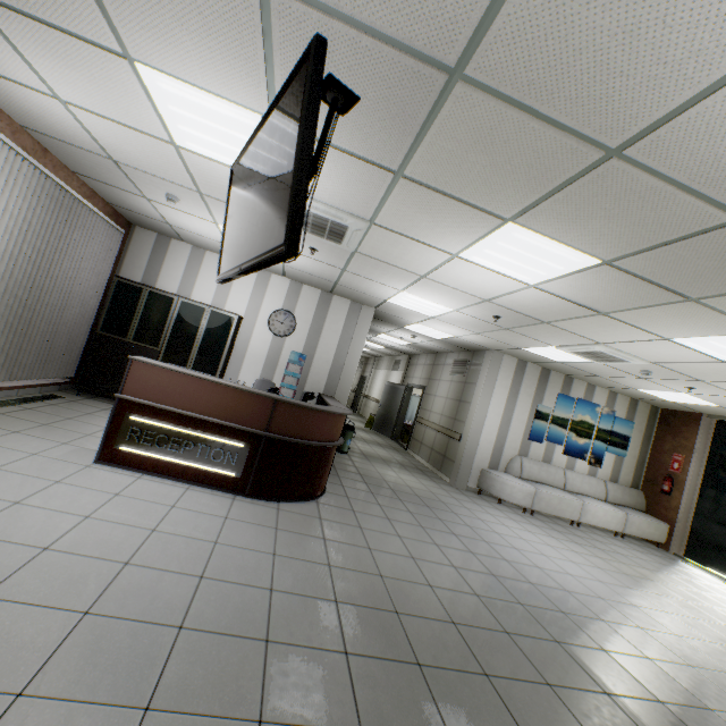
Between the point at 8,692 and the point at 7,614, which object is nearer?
the point at 8,692

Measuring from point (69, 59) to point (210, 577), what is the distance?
3.92m

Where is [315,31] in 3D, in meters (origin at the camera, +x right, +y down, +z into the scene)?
(-0.24, -1.70, 1.86)

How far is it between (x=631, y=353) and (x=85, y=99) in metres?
7.29

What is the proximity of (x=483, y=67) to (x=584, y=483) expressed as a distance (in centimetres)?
947

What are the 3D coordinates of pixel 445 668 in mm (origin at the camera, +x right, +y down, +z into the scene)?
(542, 2013, 2391)

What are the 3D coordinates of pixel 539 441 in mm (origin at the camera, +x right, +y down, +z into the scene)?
(4233, 1892, 8711)

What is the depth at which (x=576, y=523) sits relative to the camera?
8.02 meters

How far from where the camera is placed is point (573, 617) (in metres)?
3.66

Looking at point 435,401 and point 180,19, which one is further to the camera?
point 435,401

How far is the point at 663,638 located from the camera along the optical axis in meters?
3.82

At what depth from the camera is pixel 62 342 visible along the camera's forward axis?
5801 millimetres

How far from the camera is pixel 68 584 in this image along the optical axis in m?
2.14

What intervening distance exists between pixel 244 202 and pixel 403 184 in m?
1.37

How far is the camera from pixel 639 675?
9.82ft

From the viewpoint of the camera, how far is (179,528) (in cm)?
311

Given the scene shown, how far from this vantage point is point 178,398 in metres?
4.02

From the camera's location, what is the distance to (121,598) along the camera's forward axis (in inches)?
85.0

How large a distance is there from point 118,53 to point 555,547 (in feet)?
25.7

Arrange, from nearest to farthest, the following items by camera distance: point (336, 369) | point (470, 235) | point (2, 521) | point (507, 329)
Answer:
1. point (2, 521)
2. point (470, 235)
3. point (507, 329)
4. point (336, 369)

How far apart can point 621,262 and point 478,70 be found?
2216 millimetres

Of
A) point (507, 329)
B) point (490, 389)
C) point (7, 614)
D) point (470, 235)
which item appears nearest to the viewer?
point (7, 614)

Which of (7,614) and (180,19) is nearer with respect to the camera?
(7,614)
